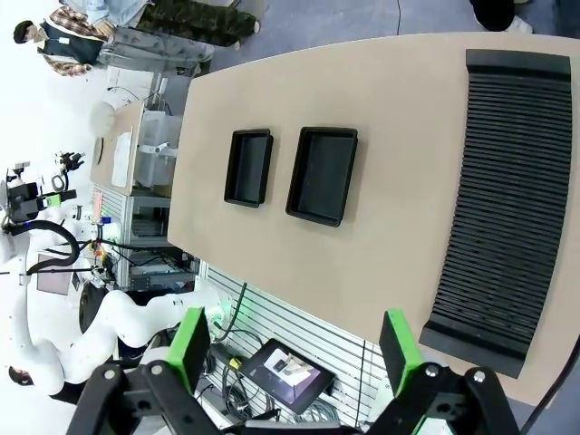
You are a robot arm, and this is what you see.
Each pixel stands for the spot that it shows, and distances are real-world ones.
1. Straight-line distance, the spot at [314, 237] to the spot at [497, 284]?
37.7 cm
2. how far apart the spot at [128, 323] and the spot at [334, 351]
58.9 cm
3. The spot at [314, 237] and the spot at [334, 351]: how much farther off is the second one?
12.3 cm
4. I'd like the distance from the camera to the spot at [128, 323].
83.4 cm
5. Estimate the distance between the camera and the spot at [497, 284].
41.4 cm
